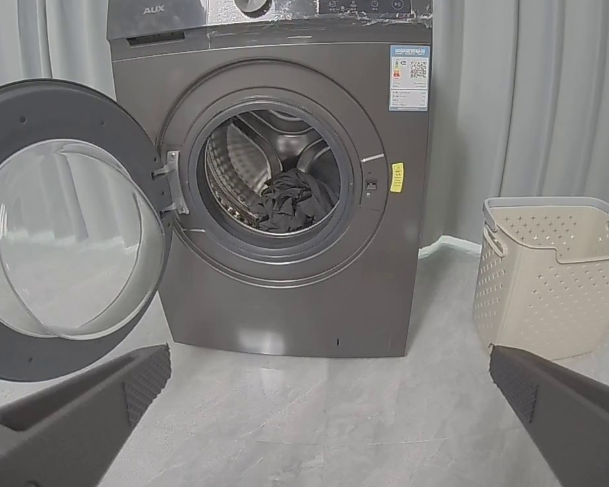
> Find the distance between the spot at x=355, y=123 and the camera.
56.1 centimetres
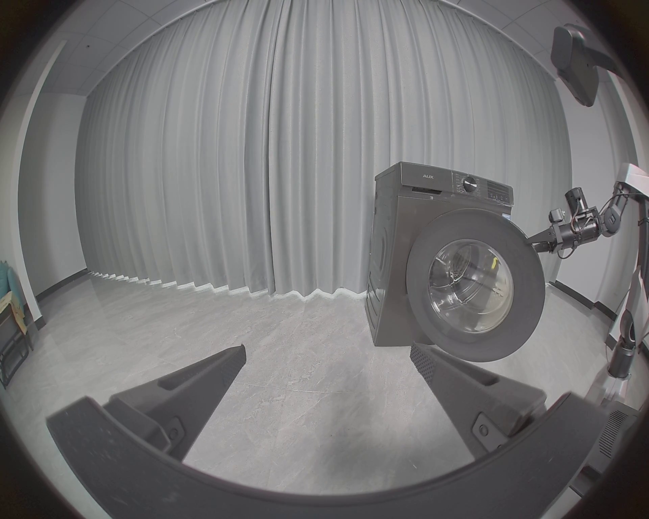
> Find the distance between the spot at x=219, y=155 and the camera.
97.5 centimetres
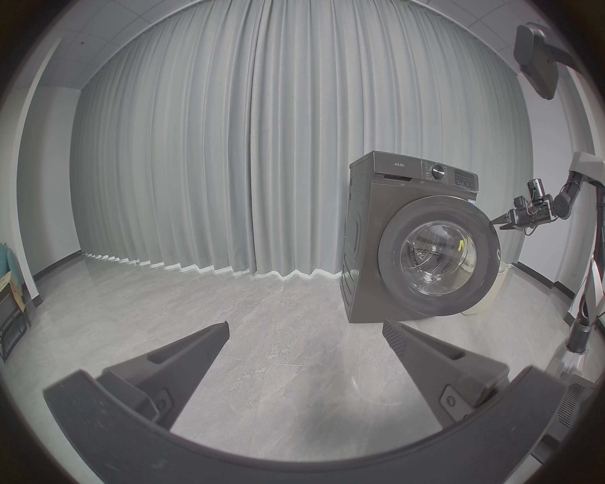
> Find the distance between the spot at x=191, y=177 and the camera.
105.8 centimetres
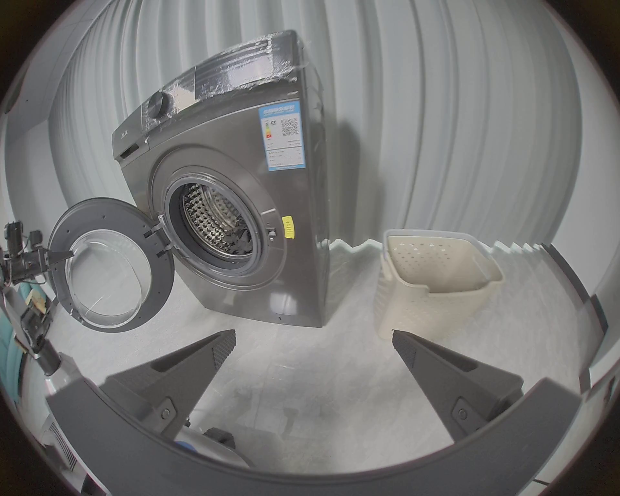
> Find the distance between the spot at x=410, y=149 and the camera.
64.5 centimetres
